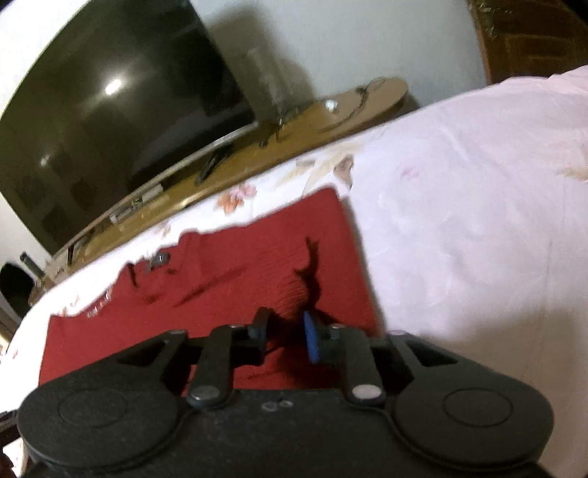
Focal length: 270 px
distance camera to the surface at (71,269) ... 89.7 cm
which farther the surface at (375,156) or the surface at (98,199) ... the surface at (98,199)
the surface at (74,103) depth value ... 60.5 cm
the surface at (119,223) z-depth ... 93.1 cm
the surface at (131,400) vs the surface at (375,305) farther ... the surface at (375,305)
